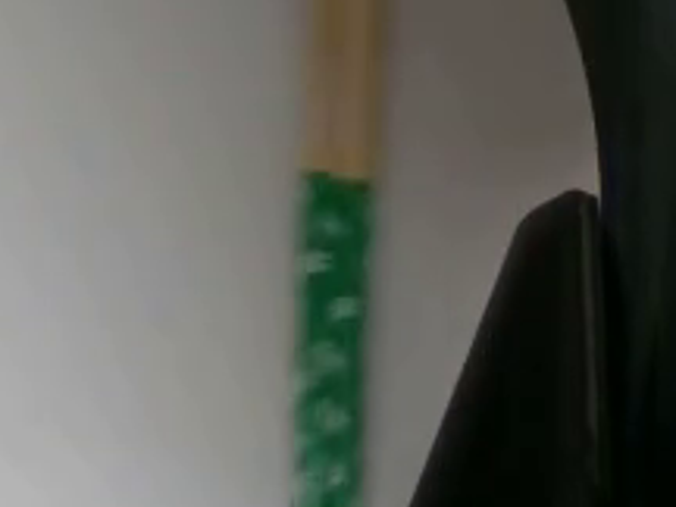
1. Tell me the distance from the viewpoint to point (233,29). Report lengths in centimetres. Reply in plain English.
The depth of point (233,29) is 21.2 cm.
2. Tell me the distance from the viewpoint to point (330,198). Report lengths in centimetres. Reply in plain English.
The depth of point (330,198) is 21.1 cm.
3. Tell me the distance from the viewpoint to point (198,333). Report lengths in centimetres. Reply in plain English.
The depth of point (198,333) is 22.8 cm.
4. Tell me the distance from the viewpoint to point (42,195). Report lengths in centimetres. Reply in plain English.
The depth of point (42,195) is 22.7 cm.
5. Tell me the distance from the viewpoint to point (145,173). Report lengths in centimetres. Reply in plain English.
The depth of point (145,173) is 22.3 cm.
